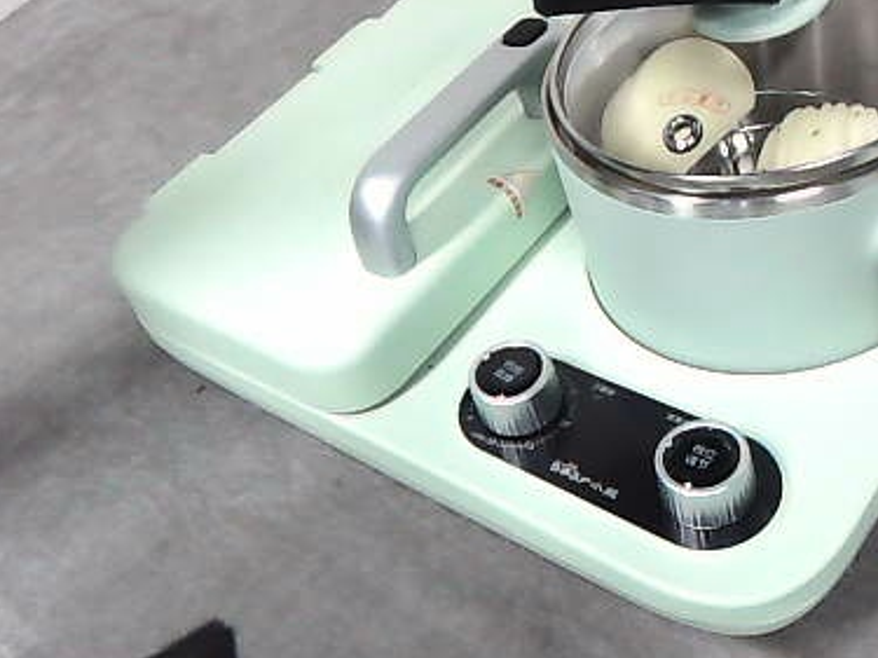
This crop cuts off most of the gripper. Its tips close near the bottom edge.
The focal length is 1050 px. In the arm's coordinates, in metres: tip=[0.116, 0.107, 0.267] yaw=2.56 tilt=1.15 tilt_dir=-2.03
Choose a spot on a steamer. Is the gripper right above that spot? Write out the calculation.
Steamer: pixel (776, 261)
Where the gripper would land: below the picture
Error right in the picture: about 0.038 m
Error up in the picture: about 0.213 m
Picture right, in the arm's axes = (cos(yaw), sin(yaw)) = (cos(2.56), sin(2.56)) = (-0.836, 0.549)
Picture up, in the arm's axes = (-sin(yaw), cos(yaw)) = (-0.549, -0.836)
Move = error right * picture right + error up * picture up = 0.038 * (-0.836, 0.549) + 0.213 * (-0.549, -0.836) = (-0.149, -0.157) m
Target = tip + move = (0.116, 0.107) + (-0.149, -0.157) = (-0.033, -0.050) m
Length of the move = sqrt((-0.149)^2 + (-0.157)^2) = 0.216 m
Lined up (within 0.02 m)? 0.216 >= 0.02, so no
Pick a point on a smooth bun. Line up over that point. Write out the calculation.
Smooth bun: pixel (677, 101)
Where the gripper would land: below the picture
Error right in the picture: about 0.013 m
Error up in the picture: about 0.304 m
Picture right, in the arm's axes = (cos(yaw), sin(yaw)) = (cos(2.56), sin(2.56)) = (-0.836, 0.549)
Picture up, in the arm's axes = (-sin(yaw), cos(yaw)) = (-0.549, -0.836)
Move = error right * picture right + error up * picture up = 0.013 * (-0.836, 0.549) + 0.304 * (-0.549, -0.836) = (-0.178, -0.247) m
Target = tip + move = (0.116, 0.107) + (-0.178, -0.247) = (-0.062, -0.140) m
Length of the move = sqrt((-0.178)^2 + (-0.247)^2) = 0.304 m
Lined up already (within 0.02 m)? 0.304 >= 0.02, so no
